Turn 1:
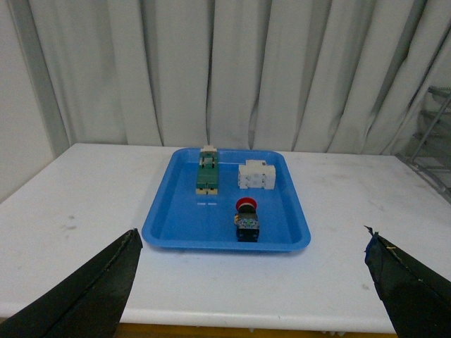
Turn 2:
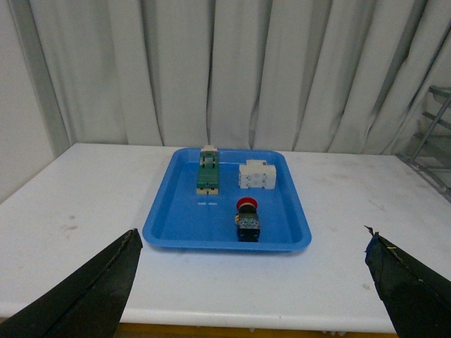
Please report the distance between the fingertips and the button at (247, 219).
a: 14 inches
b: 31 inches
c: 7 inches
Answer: a
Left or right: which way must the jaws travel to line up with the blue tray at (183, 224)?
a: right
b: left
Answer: b
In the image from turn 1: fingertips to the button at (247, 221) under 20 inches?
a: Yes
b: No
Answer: a
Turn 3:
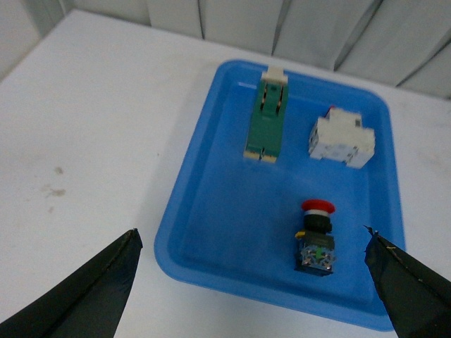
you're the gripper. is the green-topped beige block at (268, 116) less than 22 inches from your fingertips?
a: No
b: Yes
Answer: b
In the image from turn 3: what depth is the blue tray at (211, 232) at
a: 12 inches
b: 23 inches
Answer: a
